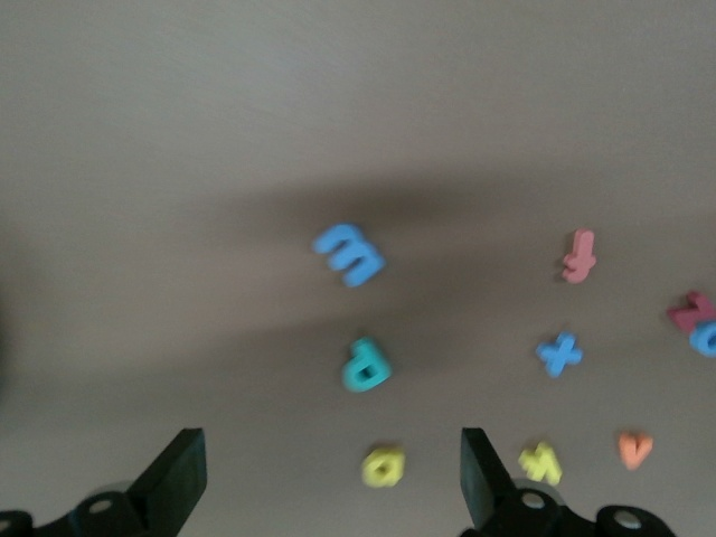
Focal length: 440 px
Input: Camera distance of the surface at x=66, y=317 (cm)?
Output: 25.7
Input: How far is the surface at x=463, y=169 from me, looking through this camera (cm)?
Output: 25.1
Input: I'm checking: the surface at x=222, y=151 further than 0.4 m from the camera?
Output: no
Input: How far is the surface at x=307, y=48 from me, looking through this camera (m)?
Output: 0.223
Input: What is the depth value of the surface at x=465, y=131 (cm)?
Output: 24.5
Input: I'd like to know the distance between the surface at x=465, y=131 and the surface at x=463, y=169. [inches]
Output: 0.8
